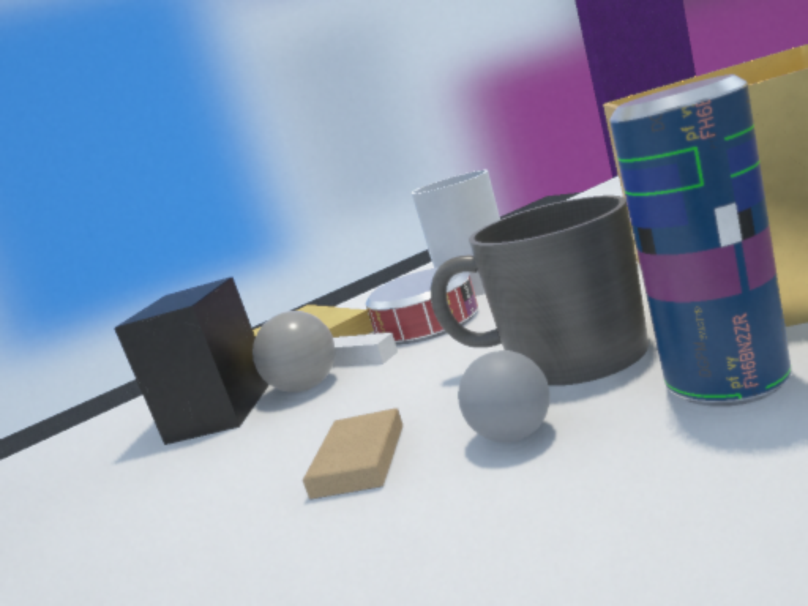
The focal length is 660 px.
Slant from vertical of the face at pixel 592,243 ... 1 deg
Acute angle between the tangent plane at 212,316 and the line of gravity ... 0 deg
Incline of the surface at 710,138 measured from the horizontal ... 90 deg
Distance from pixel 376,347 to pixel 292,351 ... 2.5 inches
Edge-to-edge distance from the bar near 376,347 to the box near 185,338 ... 1.3 inches
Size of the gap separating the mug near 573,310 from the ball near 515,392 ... 1.1 inches
